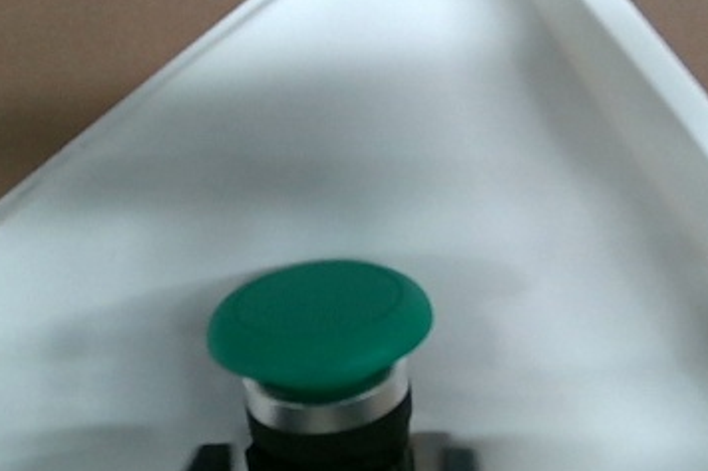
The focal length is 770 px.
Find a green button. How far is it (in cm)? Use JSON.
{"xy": [315, 330], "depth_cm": 13.3}
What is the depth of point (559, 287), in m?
0.156
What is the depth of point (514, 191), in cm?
15.0
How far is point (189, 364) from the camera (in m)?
0.165
